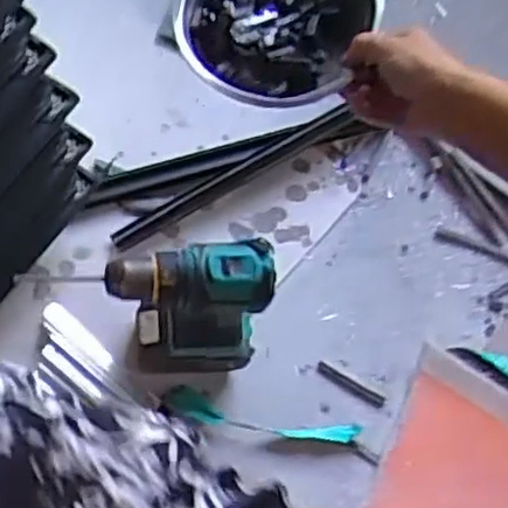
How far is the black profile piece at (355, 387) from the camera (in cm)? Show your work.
Edge pixels: (317, 364), (385, 404)
True size ≈ 8.7 cm
Size in pixels = √((385 - 317)² + (404 - 364)²) = 79 px
Focal length ≈ 810 px
Depth = focal length · true size / size in pixels = 810 · 8.7 / 79 = 89.2 cm
